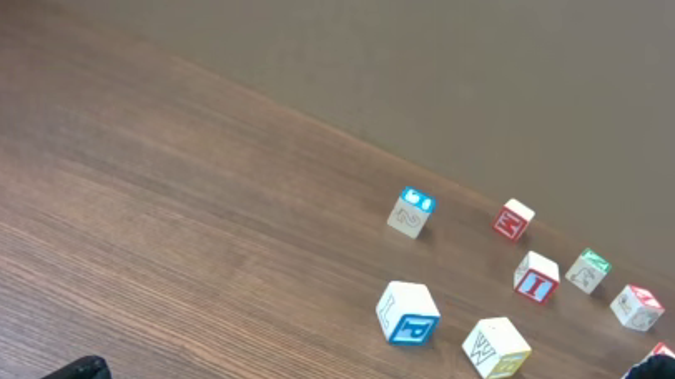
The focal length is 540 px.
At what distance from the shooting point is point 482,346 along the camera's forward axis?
1.195 feet

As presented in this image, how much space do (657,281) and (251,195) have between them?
0.488m

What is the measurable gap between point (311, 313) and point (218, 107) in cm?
28.3

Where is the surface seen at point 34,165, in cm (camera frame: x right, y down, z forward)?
(-20.9, -1.7, 38.9)

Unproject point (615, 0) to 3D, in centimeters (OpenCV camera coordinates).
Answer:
(27.3, -18.5, 50.8)

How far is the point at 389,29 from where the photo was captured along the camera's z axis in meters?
0.568

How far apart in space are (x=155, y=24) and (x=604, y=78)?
49.2 centimetres

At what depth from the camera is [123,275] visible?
0.333 meters

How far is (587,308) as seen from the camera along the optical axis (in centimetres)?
49.8

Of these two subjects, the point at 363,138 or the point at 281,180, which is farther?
the point at 363,138

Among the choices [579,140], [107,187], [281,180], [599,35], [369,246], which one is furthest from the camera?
[579,140]

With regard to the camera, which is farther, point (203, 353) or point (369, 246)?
point (369, 246)

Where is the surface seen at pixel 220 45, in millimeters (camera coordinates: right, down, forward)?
(-130, -161, 616)

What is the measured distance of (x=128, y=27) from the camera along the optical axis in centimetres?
63.0

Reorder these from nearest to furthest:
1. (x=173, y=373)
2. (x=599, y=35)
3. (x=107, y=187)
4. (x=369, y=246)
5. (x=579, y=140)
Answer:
(x=173, y=373), (x=107, y=187), (x=369, y=246), (x=599, y=35), (x=579, y=140)

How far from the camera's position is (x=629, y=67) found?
0.532 metres

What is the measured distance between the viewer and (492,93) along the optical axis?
575 millimetres

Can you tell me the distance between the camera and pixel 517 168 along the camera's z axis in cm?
60.7

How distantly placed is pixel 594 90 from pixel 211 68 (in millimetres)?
423

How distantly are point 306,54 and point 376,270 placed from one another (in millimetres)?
281

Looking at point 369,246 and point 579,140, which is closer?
point 369,246

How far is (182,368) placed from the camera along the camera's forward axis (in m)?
0.294

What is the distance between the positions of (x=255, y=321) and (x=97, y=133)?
21.8 cm
